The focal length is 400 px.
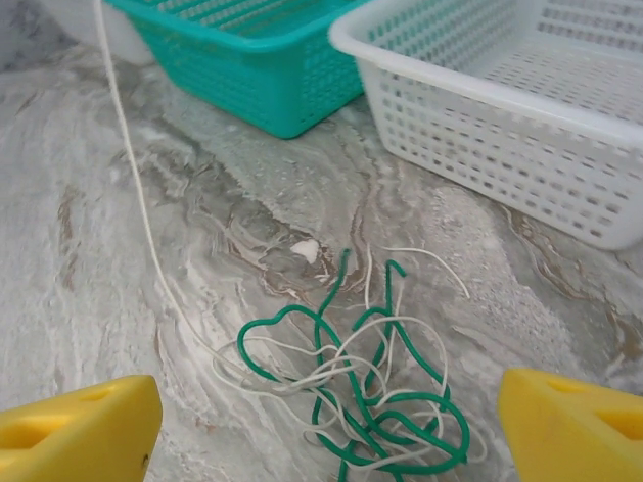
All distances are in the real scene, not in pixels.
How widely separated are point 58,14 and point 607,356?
693 mm

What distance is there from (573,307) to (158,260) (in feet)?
0.894

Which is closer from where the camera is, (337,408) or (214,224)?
(337,408)

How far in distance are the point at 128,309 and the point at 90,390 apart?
19.2 centimetres

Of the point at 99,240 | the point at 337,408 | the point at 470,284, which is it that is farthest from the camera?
the point at 99,240

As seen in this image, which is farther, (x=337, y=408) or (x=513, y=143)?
(x=513, y=143)

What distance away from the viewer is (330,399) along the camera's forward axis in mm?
210

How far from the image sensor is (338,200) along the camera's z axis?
0.312 metres

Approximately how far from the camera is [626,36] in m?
0.405

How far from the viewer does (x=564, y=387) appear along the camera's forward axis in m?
0.079

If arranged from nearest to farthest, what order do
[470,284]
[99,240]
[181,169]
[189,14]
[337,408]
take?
[337,408], [470,284], [99,240], [181,169], [189,14]

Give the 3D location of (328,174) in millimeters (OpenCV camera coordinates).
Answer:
(6, -56, 334)

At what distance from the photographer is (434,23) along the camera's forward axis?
0.349 meters

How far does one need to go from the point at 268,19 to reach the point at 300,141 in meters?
0.255

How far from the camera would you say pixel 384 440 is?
0.642 feet

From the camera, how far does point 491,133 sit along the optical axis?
0.777 feet

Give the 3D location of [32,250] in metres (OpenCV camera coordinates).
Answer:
(-0.219, 0.007, 0.300)

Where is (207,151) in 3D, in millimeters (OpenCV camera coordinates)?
(-106, -83, 370)

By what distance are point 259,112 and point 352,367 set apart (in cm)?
23.7

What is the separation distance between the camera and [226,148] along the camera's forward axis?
0.370 meters

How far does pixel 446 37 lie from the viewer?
14.37 inches

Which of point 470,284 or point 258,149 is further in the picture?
point 258,149

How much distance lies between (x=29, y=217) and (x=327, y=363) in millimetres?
279
